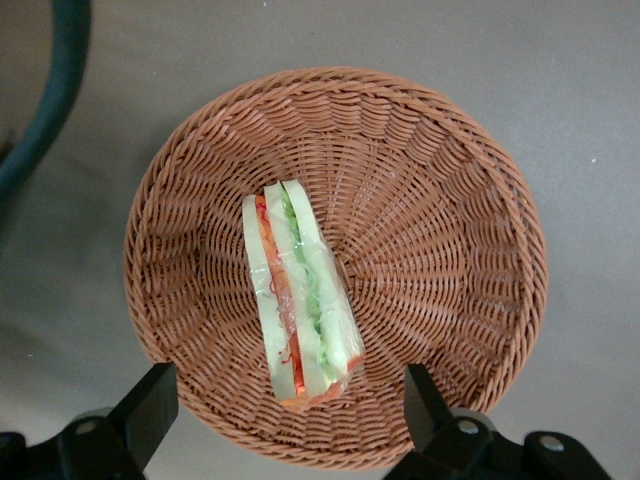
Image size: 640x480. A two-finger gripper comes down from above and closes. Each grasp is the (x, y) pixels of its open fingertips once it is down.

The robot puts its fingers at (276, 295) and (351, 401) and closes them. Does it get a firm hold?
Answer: No

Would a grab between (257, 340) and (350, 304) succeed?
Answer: Yes

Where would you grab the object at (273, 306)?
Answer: [[255, 330], [353, 307]]

